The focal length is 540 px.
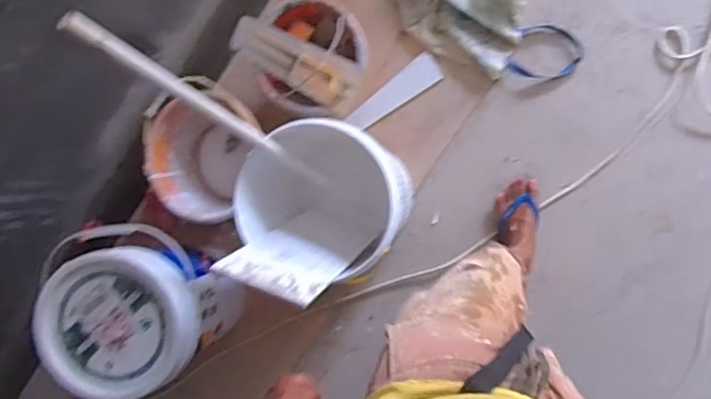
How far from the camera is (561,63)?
124.2 centimetres

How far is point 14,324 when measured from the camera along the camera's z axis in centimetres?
143.9

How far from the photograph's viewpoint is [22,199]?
1.192 meters

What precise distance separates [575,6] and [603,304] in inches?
28.95

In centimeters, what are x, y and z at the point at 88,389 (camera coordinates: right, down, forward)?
(-54.4, 39.8, 121.9)

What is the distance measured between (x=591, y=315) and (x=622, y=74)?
1.961 ft

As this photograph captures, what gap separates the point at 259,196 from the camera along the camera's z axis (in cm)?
110.4

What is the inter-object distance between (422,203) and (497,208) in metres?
0.184

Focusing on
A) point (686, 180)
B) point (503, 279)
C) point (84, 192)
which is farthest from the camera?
point (84, 192)

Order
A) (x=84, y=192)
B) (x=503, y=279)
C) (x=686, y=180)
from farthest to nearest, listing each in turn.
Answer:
(x=84, y=192) > (x=686, y=180) > (x=503, y=279)

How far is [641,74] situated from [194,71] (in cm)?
104.7

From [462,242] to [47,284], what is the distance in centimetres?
88.2

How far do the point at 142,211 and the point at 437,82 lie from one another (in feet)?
2.754

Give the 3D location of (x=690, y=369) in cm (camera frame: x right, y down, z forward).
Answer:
(81.6, 41.5, 120.0)

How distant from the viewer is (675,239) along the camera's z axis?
1.203 meters

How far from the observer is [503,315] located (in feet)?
2.172

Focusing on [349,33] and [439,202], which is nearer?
[349,33]

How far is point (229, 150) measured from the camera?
148.0 centimetres

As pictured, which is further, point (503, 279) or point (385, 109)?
point (385, 109)

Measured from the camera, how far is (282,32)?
122.8 cm

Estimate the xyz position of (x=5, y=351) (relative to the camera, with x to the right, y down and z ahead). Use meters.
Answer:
(-0.855, 0.383, 1.494)

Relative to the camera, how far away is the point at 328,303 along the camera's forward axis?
1.401 metres
